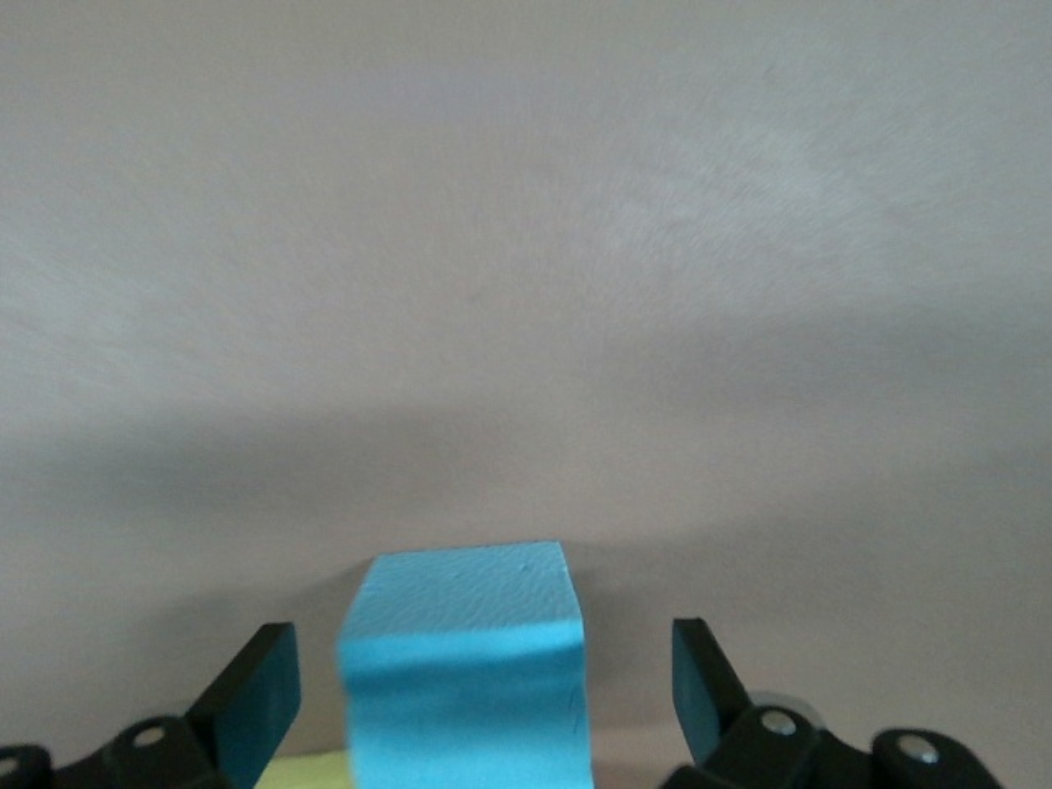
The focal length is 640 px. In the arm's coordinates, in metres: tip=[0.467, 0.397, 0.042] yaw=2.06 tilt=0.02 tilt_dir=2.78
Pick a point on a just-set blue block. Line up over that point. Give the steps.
Just-set blue block: at (464, 666)
Going straight down, the gripper lands at: (488, 628)
Error right in the image ≈ -0.005 m
Error up in the image ≈ -0.003 m
Image right, in the arm's axes = (cos(yaw), sin(yaw)) = (cos(2.06), sin(2.06)) = (-0.470, 0.883)
Image up, in the arm's axes = (-sin(yaw), cos(yaw)) = (-0.883, -0.470)
Move = error right × image right + error up × image up = -0.005 × (-0.470, 0.883) + (-0.003) × (-0.883, -0.470) = (0.005, -0.003) m
Target = tip + move = (0.467, 0.397) + (0.005, -0.003) = (0.472, 0.394) m
Length of the move = √(0.005² + (-0.003)²) = 0.006 m
Lined up to begin with (within 0.02 m)? 0.006 < 0.02, so yes
